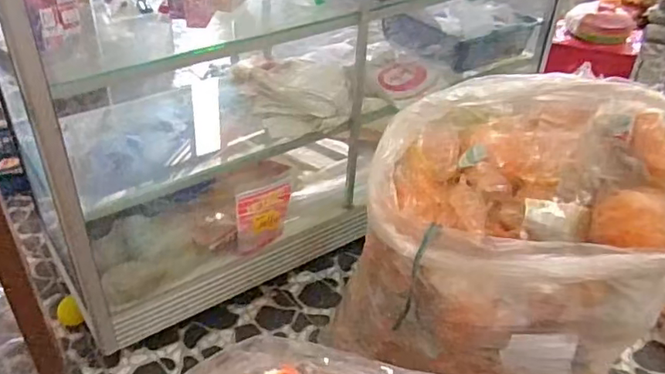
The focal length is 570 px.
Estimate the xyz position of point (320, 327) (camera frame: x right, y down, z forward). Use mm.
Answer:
(-27, 292, 1179)

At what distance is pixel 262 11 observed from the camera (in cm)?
131.9

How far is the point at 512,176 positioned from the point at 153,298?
66.0cm

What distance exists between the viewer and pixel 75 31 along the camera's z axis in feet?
2.97

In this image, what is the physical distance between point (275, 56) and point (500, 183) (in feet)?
2.46

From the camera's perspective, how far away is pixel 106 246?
3.379ft

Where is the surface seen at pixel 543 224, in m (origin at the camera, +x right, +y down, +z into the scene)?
(0.291, 0.052, 0.817)

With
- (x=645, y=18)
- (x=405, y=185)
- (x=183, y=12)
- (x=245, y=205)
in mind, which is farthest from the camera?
(x=645, y=18)

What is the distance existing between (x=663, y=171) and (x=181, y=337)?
2.918 ft

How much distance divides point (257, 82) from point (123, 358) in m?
0.63

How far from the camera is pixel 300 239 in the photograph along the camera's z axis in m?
1.27

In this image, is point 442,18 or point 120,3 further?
point 442,18

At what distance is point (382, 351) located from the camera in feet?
3.43

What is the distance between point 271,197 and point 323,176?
27.6 cm

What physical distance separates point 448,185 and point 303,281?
0.60 meters

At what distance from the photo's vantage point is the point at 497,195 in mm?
829

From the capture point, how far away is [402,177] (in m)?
0.79

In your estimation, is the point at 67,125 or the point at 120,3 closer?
the point at 120,3

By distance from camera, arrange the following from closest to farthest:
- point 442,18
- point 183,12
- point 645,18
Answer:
point 183,12 < point 442,18 < point 645,18

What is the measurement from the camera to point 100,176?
0.98m

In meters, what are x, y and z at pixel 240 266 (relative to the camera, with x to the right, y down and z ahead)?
(-0.193, 0.166, 1.174)

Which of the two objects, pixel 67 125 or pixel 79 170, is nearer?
pixel 79 170

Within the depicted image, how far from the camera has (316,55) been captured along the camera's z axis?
1.37 metres
